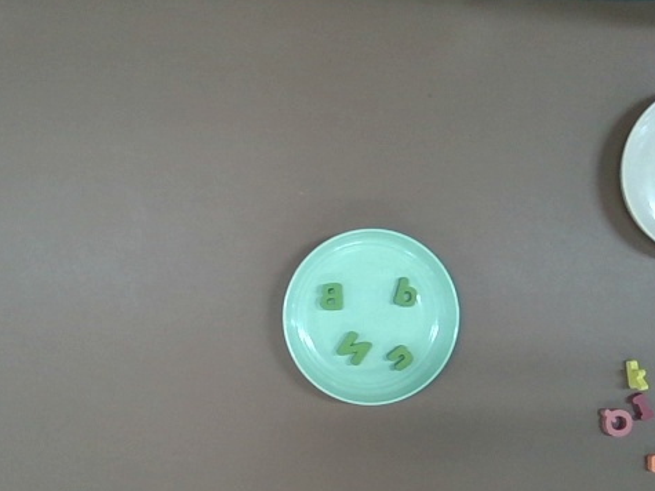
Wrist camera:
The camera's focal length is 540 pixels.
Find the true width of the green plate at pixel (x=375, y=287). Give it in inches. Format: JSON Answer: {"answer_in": 7.8}
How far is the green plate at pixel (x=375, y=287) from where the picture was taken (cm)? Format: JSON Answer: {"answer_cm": 62.6}
